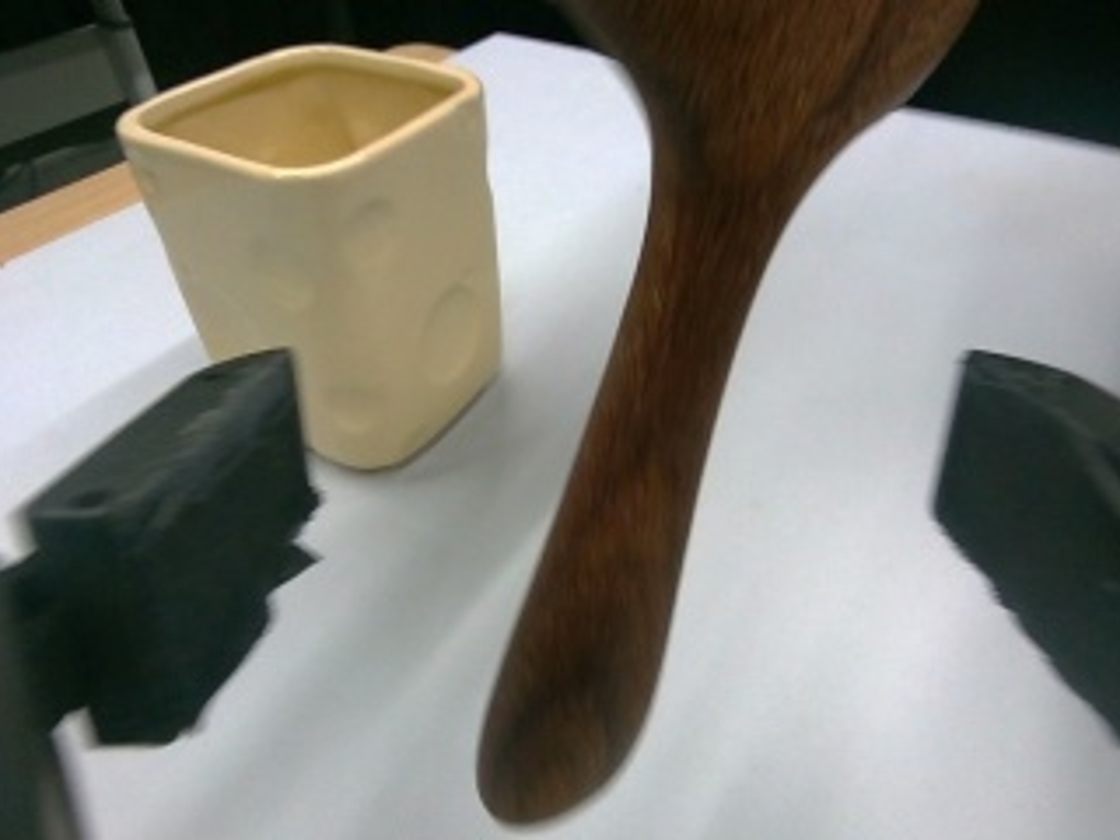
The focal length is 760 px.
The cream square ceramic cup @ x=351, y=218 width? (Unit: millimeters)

100 millimeters wide.

